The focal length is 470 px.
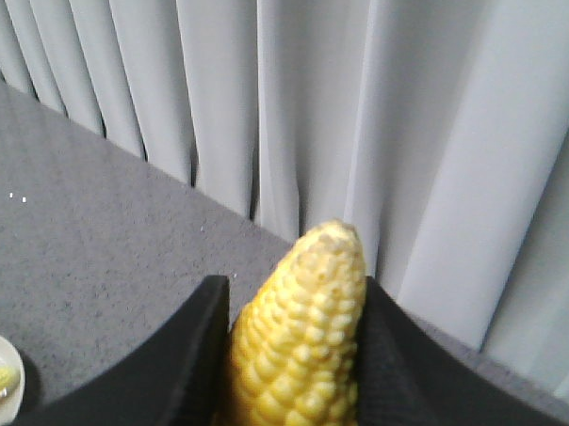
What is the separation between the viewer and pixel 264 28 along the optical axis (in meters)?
0.450

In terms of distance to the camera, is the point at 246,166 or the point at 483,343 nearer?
the point at 483,343

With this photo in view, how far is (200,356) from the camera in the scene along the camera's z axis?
0.082 meters

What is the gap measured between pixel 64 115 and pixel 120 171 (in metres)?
0.258

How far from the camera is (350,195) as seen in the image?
494 mm

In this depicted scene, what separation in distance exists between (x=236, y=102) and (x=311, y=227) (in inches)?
7.43

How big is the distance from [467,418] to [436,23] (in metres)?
0.369

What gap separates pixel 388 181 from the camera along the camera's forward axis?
0.485m

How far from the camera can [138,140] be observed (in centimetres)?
78.4

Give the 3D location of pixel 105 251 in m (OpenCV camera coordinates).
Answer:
(-0.236, 0.051, 0.620)

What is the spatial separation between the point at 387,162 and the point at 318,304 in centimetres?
39.2

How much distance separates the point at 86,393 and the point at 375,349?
50mm

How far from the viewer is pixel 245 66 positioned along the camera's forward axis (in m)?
0.537

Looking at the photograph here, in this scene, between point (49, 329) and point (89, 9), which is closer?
point (49, 329)

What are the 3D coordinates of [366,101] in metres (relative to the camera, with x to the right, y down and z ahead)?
(0.074, -0.101, 0.413)

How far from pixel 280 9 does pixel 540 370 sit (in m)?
0.442

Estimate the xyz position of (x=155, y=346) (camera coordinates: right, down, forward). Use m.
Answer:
(-0.023, 0.024, 0.083)

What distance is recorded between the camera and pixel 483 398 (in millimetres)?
69

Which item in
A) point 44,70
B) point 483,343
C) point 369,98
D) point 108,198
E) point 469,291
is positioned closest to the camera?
point 369,98

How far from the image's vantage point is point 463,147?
0.401 metres

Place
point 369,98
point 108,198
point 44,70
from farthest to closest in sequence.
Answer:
1. point 44,70
2. point 108,198
3. point 369,98

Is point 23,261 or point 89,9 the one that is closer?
point 23,261

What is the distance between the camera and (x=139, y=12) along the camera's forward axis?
592 mm
